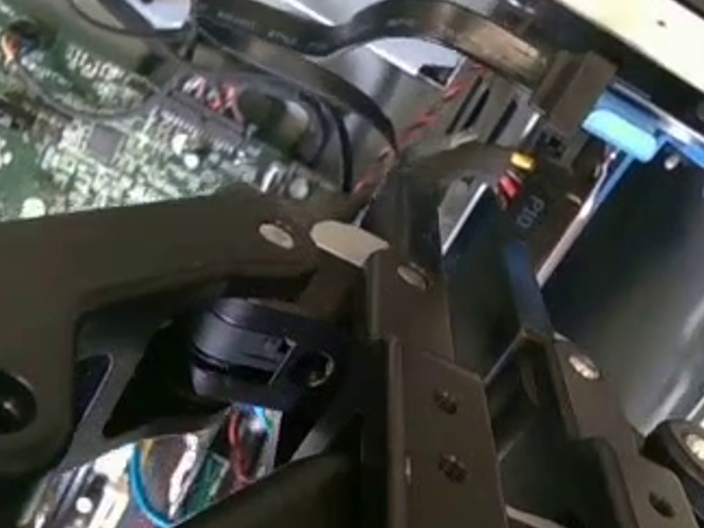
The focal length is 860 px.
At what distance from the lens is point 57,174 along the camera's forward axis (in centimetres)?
33.9

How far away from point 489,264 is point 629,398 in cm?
10.3

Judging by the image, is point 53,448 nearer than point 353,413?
Yes

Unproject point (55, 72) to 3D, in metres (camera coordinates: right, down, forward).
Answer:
(-0.108, -0.070, 0.325)

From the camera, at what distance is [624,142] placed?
0.173m

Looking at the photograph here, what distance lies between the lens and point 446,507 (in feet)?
0.258

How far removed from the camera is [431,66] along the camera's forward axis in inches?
9.13

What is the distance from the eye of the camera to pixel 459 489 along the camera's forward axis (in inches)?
3.21

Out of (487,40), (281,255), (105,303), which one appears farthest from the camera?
(487,40)

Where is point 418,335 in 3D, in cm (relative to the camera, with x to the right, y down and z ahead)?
(0.9, 0.9, 10.9)

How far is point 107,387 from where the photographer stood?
9.5 centimetres

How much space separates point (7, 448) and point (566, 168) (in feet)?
0.460

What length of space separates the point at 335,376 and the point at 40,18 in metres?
0.261

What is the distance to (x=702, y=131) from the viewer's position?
17.4 centimetres

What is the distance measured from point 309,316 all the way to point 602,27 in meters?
0.086

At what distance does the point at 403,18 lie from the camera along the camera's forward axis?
0.474ft

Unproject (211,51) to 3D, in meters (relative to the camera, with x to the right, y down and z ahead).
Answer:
(-0.049, -0.075, 0.309)

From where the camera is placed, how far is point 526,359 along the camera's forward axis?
0.125 m

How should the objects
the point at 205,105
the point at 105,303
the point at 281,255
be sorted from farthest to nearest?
the point at 205,105, the point at 281,255, the point at 105,303

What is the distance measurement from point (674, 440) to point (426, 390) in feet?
0.133

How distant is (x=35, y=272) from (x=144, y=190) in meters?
0.257

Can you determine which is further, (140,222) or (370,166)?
(370,166)

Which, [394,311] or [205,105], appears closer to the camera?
[394,311]
